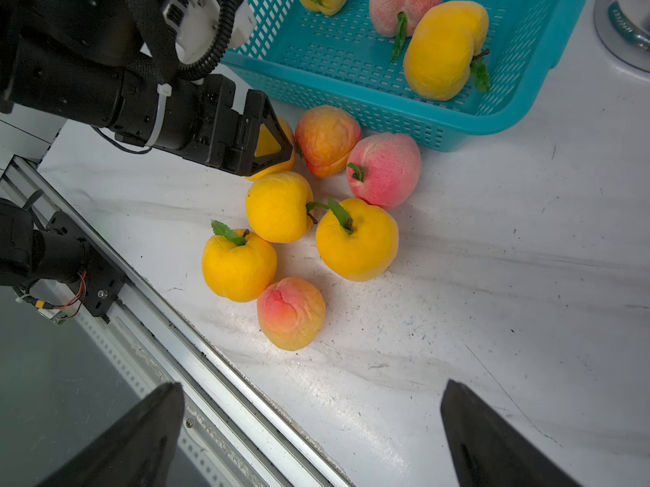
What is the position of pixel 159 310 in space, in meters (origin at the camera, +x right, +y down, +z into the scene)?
(-0.227, 0.086, 0.364)

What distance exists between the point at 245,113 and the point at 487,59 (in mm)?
284

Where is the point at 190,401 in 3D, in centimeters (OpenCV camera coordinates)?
(-16.2, 17.7, 32.0)

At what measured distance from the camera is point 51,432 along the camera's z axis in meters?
0.361

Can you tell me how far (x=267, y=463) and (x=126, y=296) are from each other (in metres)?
0.285

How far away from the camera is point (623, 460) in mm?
229

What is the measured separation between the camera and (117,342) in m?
0.365

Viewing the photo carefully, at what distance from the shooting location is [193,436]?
311 mm

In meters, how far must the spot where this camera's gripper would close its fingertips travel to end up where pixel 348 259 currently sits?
0.162

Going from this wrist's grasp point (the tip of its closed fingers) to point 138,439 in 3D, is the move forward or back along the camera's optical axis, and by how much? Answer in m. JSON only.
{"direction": "back", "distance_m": 0.023}

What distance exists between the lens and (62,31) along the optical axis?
5.32 inches

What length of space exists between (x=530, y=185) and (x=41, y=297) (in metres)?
0.686

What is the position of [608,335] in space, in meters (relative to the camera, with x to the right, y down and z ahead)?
(0.245, 0.074, 0.248)

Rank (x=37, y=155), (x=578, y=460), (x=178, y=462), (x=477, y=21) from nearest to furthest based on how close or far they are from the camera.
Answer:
1. (x=578, y=460)
2. (x=477, y=21)
3. (x=178, y=462)
4. (x=37, y=155)

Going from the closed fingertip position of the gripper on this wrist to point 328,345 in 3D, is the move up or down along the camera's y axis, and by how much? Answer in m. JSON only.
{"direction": "down", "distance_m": 0.054}

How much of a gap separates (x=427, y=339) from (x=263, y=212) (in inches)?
7.99

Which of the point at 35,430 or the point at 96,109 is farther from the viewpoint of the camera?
the point at 35,430

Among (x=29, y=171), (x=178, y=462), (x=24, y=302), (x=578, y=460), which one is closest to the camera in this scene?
(x=578, y=460)

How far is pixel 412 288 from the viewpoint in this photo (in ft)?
0.959

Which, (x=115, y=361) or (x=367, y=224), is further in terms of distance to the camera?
(x=115, y=361)

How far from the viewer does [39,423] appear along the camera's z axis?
0.368 metres

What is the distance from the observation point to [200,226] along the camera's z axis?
1.228 feet

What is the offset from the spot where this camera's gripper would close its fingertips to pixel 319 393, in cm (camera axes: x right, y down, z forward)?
(-0.3, 9.9, 19.7)

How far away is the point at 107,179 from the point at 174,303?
0.251 m

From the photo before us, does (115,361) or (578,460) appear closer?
(578,460)

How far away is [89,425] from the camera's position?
34.8 cm

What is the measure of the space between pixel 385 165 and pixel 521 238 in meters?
0.154
